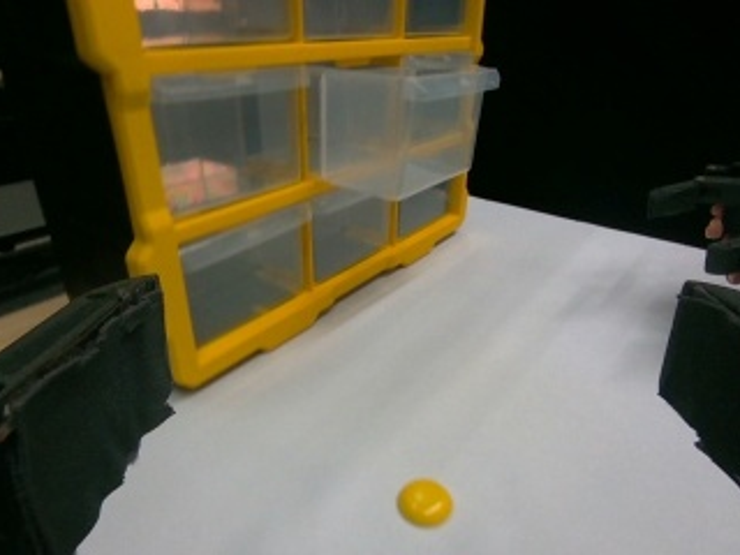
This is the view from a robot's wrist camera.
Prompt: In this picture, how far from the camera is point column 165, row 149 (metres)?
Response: 0.283 metres

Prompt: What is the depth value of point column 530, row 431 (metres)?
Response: 0.321 metres

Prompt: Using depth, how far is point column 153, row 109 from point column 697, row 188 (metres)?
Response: 0.408 metres

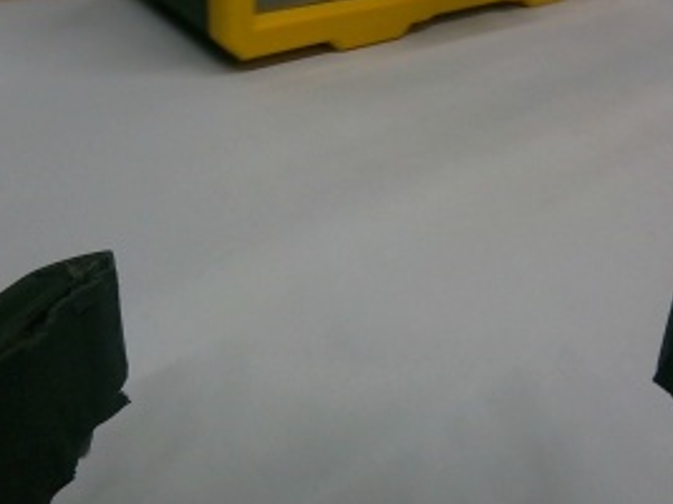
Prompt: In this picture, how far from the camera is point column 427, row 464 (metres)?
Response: 0.144 metres

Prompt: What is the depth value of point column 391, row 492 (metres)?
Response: 0.137 metres

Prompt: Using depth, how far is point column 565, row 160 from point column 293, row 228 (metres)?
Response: 0.143 metres

